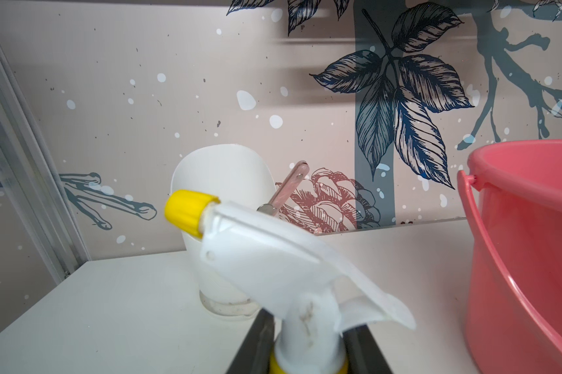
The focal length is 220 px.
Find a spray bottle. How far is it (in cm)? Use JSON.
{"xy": [273, 260], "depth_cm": 6.8}
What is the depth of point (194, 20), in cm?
34.3
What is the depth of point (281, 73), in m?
0.385
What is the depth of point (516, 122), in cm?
47.4
